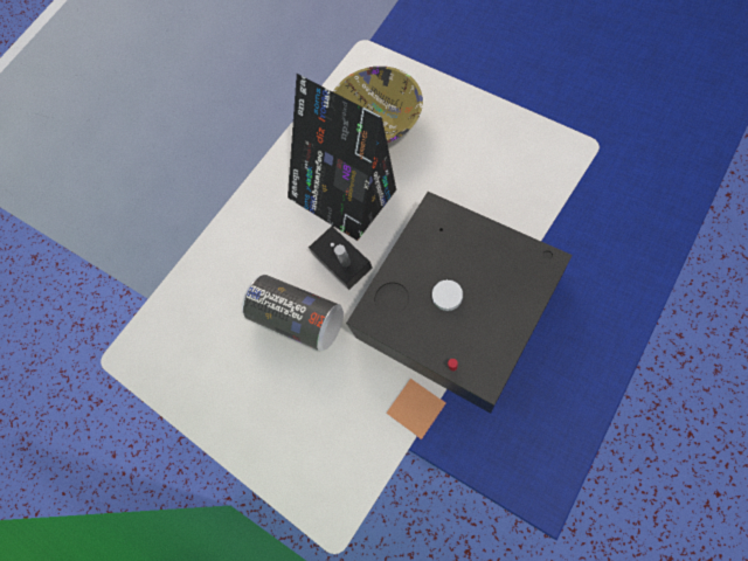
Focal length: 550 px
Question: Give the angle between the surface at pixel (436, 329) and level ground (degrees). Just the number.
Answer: 0

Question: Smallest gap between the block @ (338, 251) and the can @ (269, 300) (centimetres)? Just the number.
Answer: 3.2

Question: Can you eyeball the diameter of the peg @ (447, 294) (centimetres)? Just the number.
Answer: 3.6

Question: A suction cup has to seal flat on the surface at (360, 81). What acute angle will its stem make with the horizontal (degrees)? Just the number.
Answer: 40

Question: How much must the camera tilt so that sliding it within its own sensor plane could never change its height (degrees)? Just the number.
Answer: 22

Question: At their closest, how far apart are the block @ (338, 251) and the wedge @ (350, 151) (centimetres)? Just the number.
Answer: 0.7

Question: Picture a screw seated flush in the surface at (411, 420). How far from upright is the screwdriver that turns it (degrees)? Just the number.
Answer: 0

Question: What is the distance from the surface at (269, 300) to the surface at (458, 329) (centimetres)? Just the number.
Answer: 24.4

